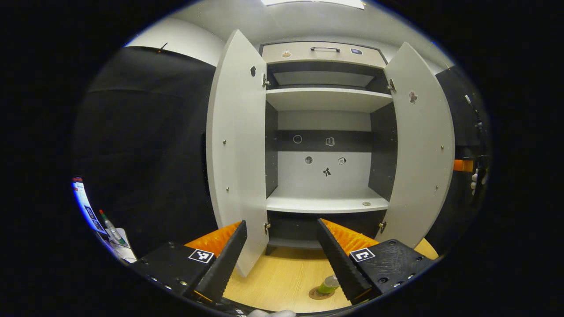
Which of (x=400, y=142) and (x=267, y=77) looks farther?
(x=267, y=77)

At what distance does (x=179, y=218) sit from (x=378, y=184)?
1241mm

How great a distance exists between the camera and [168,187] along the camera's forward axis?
2.182 ft

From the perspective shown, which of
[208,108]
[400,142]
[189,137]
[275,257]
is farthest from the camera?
[189,137]

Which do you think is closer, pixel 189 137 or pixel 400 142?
pixel 400 142

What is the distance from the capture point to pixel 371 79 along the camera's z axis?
457mm

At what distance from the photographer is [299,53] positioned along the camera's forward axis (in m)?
0.372

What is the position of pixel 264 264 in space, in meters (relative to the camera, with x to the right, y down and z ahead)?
(-0.092, 0.532, 0.478)

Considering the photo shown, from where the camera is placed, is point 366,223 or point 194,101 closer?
point 366,223

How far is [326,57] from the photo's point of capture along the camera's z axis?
0.359 m

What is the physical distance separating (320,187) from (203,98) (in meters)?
1.041

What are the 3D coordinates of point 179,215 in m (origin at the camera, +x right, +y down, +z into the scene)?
(-0.744, 0.434, 0.735)

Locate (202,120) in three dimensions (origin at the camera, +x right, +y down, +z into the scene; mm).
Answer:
(-602, -336, 885)

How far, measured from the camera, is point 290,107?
61.0 centimetres

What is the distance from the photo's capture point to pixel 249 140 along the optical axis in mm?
345

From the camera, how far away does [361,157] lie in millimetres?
659

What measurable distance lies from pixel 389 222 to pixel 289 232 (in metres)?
0.440

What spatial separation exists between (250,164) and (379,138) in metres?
0.558

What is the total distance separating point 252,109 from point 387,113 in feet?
1.644

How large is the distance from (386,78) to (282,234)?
863mm

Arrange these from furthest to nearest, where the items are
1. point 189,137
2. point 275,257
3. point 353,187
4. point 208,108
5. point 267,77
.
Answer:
point 189,137 > point 353,187 > point 275,257 > point 267,77 > point 208,108

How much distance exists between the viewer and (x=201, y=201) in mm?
933

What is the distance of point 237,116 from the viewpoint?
0.924ft
